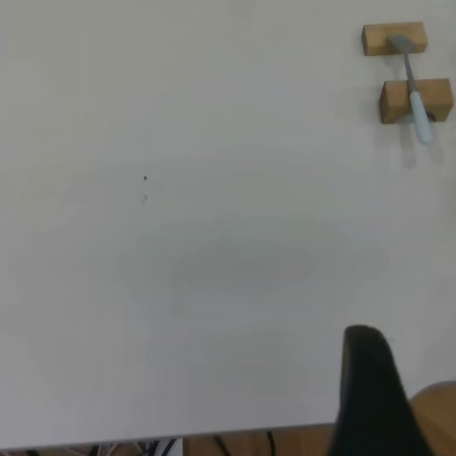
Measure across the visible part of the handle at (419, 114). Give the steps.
Real span ≈ 5.0 cm
Edges: (414, 91), (427, 144)
Apparent span = √((427 − 414)² + (144 − 91)²) = 55 px
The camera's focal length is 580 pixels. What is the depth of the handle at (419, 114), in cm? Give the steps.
Distance from the camera = focal length × real span ÷ apparent span = 580 × 5.0 ÷ 55 = 52.7 cm
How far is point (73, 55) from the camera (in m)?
0.620
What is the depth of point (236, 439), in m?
1.160
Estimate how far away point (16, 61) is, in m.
0.619
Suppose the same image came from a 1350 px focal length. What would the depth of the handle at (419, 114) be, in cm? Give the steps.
Distance from the camera = focal length × real span ÷ apparent span = 1350 × 5.0 ÷ 55 = 122.7 cm
